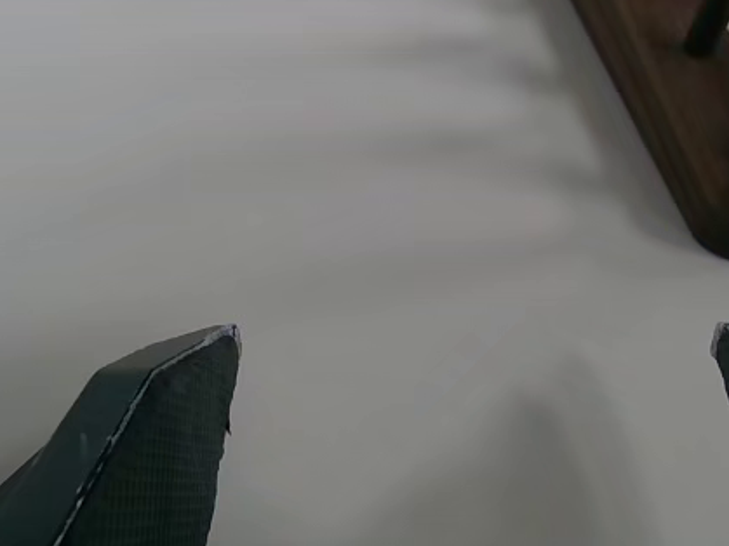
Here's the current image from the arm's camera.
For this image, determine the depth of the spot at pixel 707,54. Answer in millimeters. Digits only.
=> 163
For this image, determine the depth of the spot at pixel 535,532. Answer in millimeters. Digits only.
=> 103
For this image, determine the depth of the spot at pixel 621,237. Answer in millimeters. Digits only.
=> 142
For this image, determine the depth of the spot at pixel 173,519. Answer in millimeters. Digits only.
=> 77
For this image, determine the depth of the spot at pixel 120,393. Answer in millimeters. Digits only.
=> 73
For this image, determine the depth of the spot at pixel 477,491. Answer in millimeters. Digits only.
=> 107
